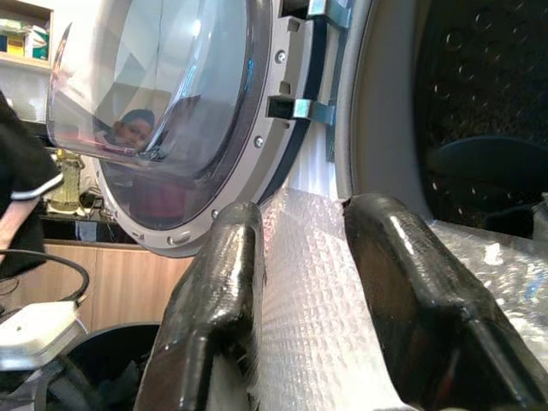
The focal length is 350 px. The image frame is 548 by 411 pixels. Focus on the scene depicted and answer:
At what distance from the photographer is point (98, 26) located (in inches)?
19.17

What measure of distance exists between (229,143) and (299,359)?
205 millimetres

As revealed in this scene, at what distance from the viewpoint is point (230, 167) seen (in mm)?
339

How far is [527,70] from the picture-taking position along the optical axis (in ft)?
1.41

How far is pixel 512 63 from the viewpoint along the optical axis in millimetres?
417

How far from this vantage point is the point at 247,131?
0.32 meters

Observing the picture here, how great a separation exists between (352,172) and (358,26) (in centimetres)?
11.2

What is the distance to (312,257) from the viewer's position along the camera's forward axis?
0.26 meters

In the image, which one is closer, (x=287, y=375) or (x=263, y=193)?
(x=287, y=375)

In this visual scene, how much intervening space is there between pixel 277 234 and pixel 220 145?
0.10 meters

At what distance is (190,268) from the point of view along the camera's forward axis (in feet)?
0.23

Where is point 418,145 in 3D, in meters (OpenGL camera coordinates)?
(0.126, 0.049, -0.300)

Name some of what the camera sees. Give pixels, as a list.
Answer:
- door (172, 112)

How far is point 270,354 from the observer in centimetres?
25.7

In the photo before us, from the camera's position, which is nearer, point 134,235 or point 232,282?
point 232,282

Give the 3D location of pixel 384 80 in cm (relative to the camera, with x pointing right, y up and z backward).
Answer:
(9.0, 9.9, -28.0)

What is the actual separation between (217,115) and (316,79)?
4.11 inches

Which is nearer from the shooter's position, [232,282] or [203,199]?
[232,282]
